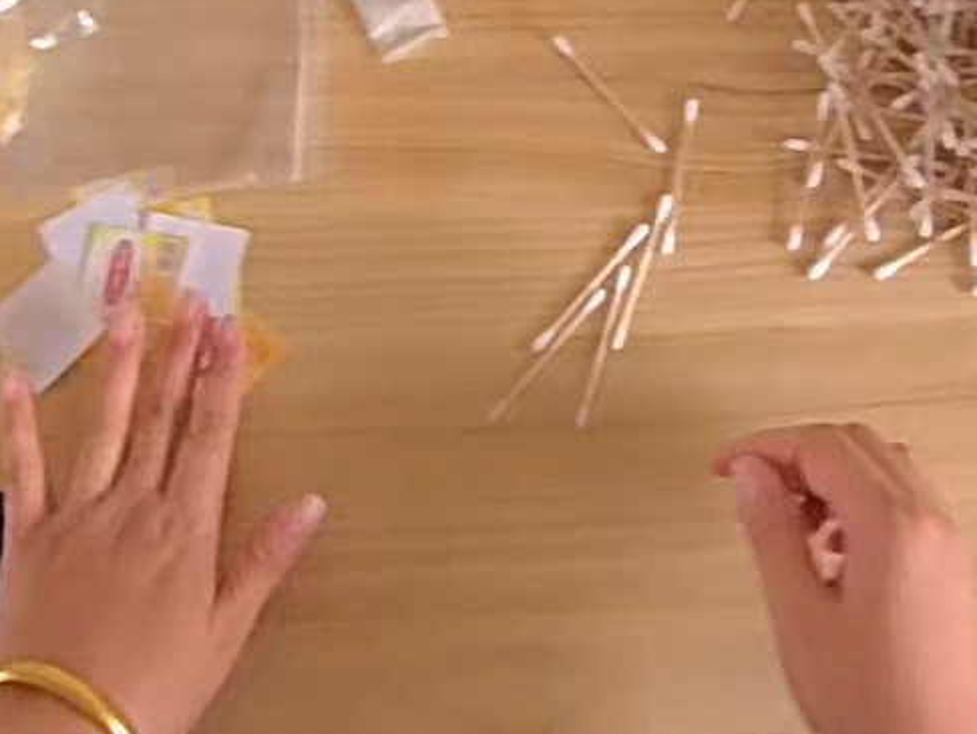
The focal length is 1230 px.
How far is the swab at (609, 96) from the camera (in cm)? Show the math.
Edges: (552, 40), (666, 157)
Real size ≈ 7.3 cm
Size in pixels = √((666 − 552)² + (157 − 40)²) = 163 px
Distance = focal length × real size ÷ size in pixels = 1230 × 7.3 ÷ 163 = 55.1 cm
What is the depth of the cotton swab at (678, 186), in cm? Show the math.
Edges: (694, 96), (662, 255)
Real size ≈ 7.1 cm
Size in pixels = √((694 − 662)² + (255 − 96)²) = 162 px
Distance = focal length × real size ÷ size in pixels = 1230 × 7.1 ÷ 162 = 53.9 cm
